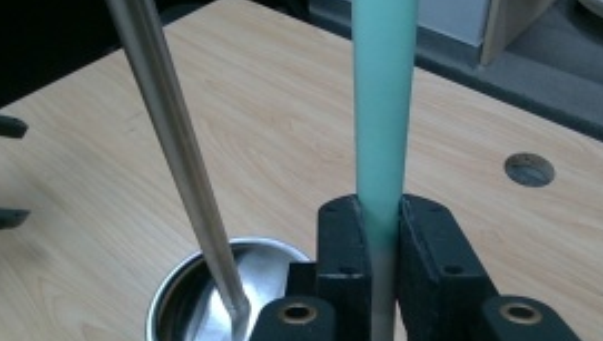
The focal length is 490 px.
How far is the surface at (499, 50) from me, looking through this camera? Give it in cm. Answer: 167.3 cm.
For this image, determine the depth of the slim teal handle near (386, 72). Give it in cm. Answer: 8.1 cm.
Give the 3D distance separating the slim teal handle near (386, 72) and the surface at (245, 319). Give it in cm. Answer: 33.3 cm.
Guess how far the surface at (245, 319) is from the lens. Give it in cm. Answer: 38.0 cm.
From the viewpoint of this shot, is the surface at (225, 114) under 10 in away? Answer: No.
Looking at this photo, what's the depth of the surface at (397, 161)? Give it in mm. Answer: 92 mm.
